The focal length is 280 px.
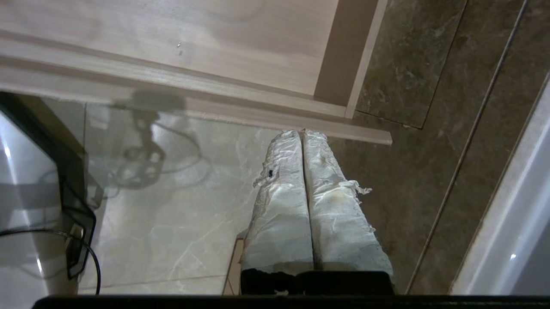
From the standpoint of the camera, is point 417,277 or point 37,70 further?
point 417,277

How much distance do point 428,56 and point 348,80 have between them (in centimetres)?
14.5

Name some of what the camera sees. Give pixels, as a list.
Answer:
- coiled cord (98, 269)

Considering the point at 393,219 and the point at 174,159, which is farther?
the point at 174,159

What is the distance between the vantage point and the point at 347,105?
488 mm

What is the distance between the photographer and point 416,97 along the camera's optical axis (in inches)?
19.62

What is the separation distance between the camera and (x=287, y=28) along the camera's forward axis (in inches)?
20.16

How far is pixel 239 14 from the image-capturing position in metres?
0.473

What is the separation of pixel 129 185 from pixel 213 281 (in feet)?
1.524

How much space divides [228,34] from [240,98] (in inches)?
5.91

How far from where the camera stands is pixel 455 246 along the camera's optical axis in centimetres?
41.3

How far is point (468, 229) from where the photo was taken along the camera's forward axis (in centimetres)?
39.9

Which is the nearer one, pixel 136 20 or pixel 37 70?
pixel 37 70

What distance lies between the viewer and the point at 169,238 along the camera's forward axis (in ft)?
2.789

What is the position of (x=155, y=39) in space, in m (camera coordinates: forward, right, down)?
(0.438, -0.195, -0.187)

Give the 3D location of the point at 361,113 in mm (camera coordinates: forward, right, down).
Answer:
(627, 190, -97)

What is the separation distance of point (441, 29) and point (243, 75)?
351mm

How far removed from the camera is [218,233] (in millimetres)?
911
